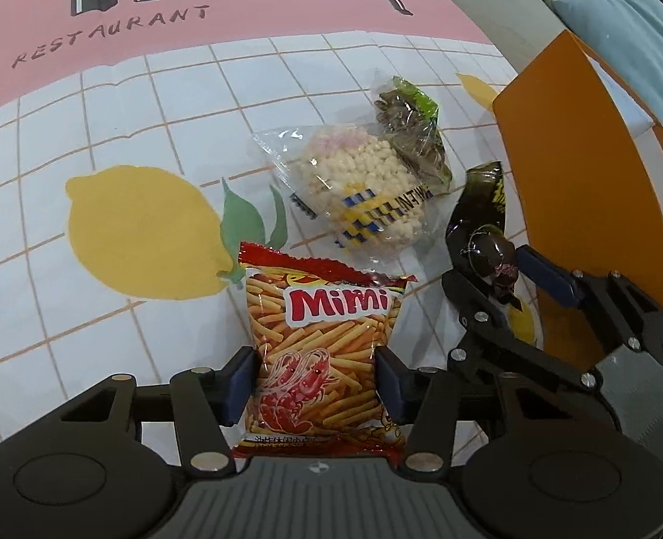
Can you tell if the lemon-print tablecloth @ (71, 113) is more than 6.7 centimeters away from the camera? Yes or no? It may not be in the frame, in which case answer "NOT_FOUND".
Yes
Find an orange box and give the pixel. It may not be in the frame, in which case answer "NOT_FOUND".
(576, 162)
Could you estimate how far the green-tipped pack is from the camera (centimetres)? A rough figure will do. Leave out the unit. It may not be in the frame, in which case answer "NOT_FOUND".
20
Identify the one closer to the camera: point (427, 359) or point (383, 324).
point (383, 324)
Give the depth of point (233, 42) relative to the camera. (in centimetres) A rough figure will do. Leave out the unit.
22
Find the depth of the dark packet @ (482, 206). (in centimetres) A rough figure will do. Leave out the unit. It may not be in the frame, in which case answer "NOT_FOUND".
19
